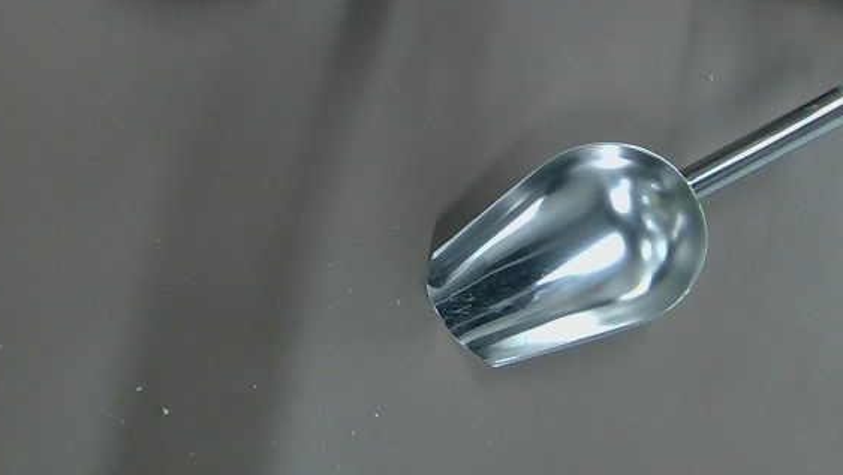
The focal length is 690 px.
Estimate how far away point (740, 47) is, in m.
0.41
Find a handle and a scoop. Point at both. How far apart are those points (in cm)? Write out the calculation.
Handle: pixel (818, 117), depth ≈ 34.8 cm
Scoop: pixel (592, 246), depth ≈ 37.3 cm
Gap in the image plane ≈ 12.7 cm
Depth gap = 37.3 - 34.8 = 2.5 cm
Distance = sqrt(gap in the image plane^2 + depth gap^2) = sqrt(12.7^2 + 2.5^2) = 12.9 cm
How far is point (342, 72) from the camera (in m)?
0.40
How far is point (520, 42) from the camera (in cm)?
40.6
